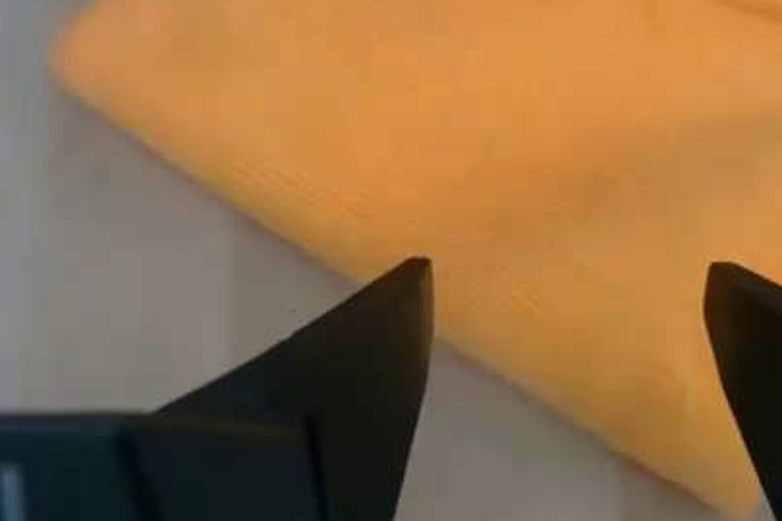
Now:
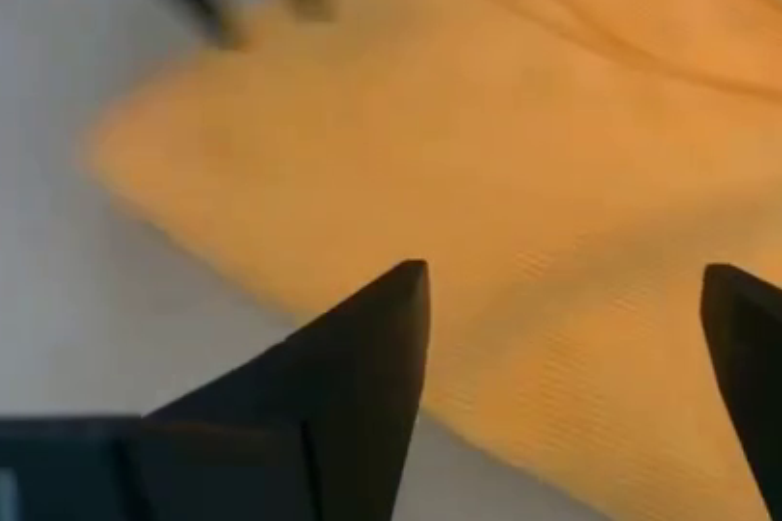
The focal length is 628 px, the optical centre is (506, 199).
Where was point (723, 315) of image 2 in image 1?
on the gripper
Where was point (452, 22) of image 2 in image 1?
out of view
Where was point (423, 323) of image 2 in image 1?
on the gripper
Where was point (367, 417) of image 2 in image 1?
on the gripper
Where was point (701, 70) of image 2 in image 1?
out of view
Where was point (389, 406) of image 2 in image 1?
on the gripper
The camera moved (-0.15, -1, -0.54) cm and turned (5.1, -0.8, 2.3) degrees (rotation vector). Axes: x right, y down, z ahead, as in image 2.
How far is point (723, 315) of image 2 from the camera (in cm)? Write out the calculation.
In image 1: it moves with the camera, so can't triangulate
Depth: about 10.0 cm
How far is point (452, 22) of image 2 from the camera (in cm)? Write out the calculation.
In image 1: out of view, so can't triangulate
Depth: about 21.9 cm
